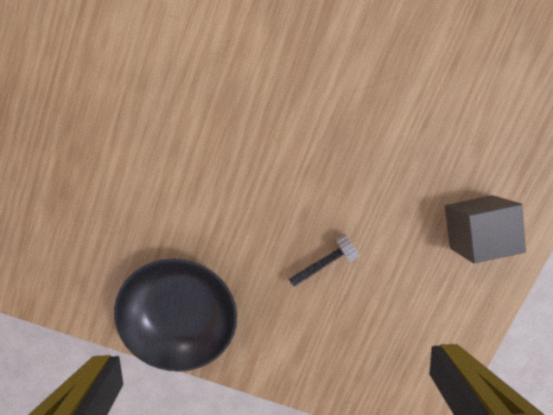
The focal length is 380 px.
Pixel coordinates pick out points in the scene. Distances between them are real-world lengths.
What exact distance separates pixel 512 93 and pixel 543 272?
43.67 inches

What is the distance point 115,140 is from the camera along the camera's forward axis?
1.272 feet

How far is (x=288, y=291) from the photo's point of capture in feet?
1.397

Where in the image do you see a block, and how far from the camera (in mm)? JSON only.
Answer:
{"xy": [486, 228], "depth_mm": 365}

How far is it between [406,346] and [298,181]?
0.762 ft

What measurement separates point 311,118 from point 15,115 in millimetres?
297

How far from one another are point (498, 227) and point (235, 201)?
261 mm

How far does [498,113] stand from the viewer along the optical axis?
0.393m

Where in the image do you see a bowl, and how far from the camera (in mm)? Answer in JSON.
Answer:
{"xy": [175, 315], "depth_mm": 423}

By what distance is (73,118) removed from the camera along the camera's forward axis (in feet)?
1.254

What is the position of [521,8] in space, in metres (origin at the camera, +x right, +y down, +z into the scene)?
(0.241, -0.196, 0.374)

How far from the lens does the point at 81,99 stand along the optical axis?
0.379 meters

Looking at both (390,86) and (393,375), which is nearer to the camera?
(390,86)

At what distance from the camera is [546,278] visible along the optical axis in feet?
4.084

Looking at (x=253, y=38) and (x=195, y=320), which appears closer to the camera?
(x=253, y=38)

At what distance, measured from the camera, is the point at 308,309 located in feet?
1.414

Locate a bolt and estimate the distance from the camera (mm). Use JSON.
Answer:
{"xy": [321, 263], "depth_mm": 401}

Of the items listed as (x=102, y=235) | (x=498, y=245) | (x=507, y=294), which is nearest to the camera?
(x=498, y=245)

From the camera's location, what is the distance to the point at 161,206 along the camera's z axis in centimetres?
40.3

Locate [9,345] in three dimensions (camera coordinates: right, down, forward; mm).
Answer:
(-872, 449, 1238)
